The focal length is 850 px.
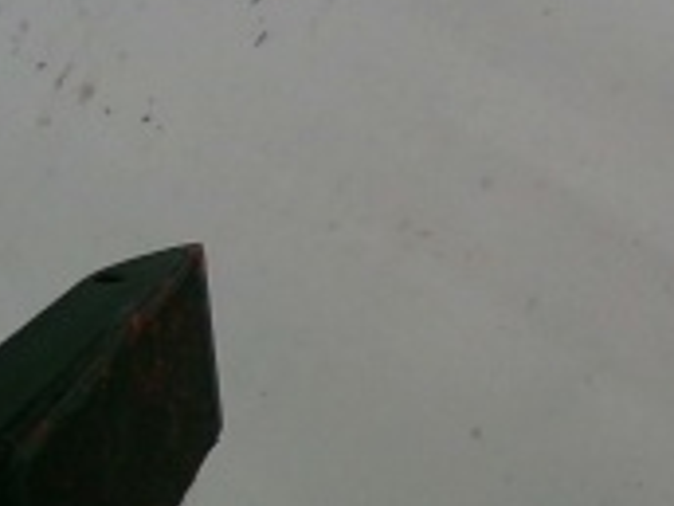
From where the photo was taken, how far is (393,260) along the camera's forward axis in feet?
0.83

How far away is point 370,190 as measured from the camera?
0.847ft

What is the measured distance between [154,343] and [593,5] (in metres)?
0.20

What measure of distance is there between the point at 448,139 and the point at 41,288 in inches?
5.48

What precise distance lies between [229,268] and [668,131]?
0.451 feet

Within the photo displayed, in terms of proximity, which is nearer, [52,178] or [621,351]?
[621,351]

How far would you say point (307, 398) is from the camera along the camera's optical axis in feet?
0.84

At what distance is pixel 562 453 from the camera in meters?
0.23

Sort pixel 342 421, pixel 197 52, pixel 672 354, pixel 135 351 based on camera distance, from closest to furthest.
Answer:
pixel 135 351 < pixel 672 354 < pixel 342 421 < pixel 197 52

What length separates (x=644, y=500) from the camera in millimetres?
218

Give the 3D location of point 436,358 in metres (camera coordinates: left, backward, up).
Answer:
(-0.029, -0.244, -0.030)

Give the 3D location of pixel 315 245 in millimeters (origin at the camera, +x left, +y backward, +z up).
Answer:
(5, -262, 2)

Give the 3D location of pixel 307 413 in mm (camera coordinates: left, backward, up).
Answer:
(7, -255, -47)

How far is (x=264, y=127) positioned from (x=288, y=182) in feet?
0.07

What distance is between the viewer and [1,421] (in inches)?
2.75

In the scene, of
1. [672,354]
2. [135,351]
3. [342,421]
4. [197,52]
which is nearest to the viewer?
[135,351]

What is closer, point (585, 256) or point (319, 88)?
point (585, 256)

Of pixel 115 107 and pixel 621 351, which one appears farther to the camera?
pixel 115 107

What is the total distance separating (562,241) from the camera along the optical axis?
23.5 cm

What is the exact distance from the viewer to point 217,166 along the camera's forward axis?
0.28 m

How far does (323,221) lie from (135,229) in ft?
0.20

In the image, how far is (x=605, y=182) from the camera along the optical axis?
23.3cm

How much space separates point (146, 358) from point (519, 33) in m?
0.19
